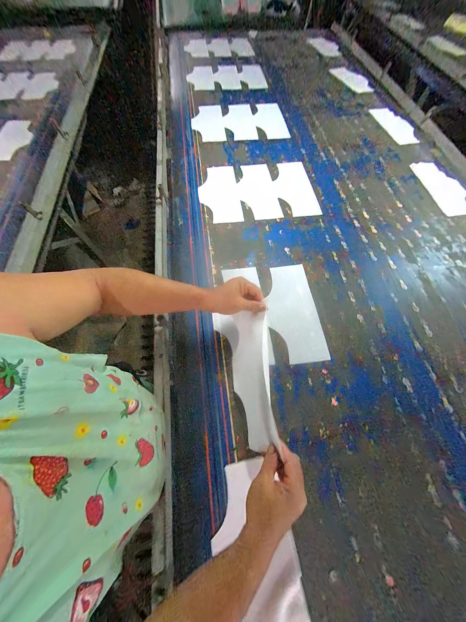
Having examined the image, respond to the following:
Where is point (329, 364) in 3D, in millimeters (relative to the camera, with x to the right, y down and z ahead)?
(256, 141, 523)

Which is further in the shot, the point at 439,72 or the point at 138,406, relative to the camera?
the point at 439,72

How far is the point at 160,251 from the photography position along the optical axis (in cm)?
71.1

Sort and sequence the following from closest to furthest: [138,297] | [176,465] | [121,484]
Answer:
[121,484], [138,297], [176,465]

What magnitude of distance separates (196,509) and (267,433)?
232 mm

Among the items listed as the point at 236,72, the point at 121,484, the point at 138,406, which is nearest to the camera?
the point at 121,484

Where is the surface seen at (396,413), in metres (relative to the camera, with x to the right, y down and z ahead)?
(0.404, 0.252, 0.487)

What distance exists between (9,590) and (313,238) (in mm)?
864

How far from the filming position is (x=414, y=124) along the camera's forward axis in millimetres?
1039

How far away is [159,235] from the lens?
685 mm

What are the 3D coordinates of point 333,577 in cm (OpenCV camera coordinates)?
(19.0, 50.5, 37.4)

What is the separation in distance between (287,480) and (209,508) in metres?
0.237

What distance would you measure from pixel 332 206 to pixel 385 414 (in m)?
0.721

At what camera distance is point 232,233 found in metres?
0.694

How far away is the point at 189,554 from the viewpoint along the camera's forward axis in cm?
38.0

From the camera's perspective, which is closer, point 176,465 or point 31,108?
point 176,465

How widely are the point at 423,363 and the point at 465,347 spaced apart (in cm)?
14.7

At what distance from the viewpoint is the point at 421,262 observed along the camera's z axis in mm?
665

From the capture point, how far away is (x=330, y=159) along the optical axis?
87.5 cm

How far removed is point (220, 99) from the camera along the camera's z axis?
1072 mm

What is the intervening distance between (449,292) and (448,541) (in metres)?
0.620

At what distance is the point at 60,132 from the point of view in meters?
0.915

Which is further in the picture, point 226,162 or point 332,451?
point 226,162
